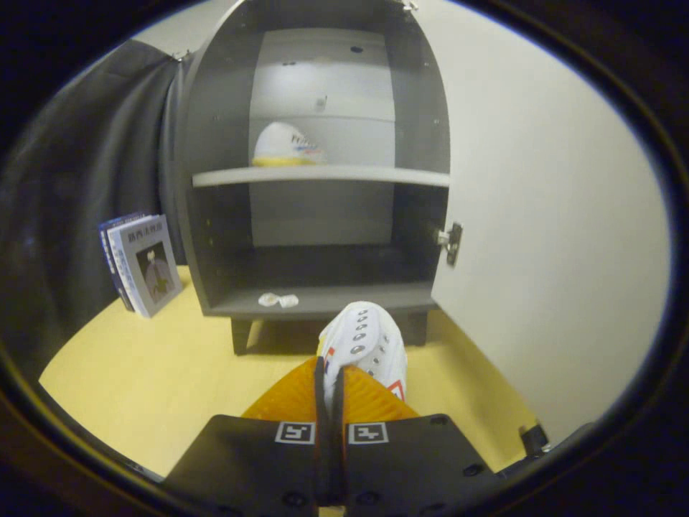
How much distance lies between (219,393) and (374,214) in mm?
523

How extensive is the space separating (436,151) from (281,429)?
39.6cm

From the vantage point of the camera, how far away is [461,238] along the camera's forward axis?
26.5cm

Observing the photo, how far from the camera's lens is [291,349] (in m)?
0.378

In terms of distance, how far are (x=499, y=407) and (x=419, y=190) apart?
1.481ft

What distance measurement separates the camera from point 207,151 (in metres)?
0.249

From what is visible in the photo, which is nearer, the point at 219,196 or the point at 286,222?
the point at 219,196

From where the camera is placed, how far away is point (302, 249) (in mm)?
523

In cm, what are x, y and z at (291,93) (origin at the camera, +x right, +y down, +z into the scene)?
(-11.4, -44.0, 40.4)

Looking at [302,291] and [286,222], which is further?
[286,222]

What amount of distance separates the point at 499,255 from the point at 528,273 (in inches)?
1.74

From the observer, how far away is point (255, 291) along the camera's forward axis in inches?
13.10

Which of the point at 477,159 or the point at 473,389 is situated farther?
the point at 473,389

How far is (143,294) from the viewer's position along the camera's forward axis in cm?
39.4

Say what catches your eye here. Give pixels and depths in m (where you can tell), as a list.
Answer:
- yellow floor (155, 380): 0.245 m
- cabinet (312, 165)
- white shoe (363, 345)
- hinge (451, 243): 0.281 m

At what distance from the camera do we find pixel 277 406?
8.5cm

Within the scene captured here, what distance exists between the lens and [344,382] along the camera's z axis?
0.112 meters

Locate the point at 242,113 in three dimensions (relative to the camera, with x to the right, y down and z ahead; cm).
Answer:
(-20.1, -34.2, 35.5)
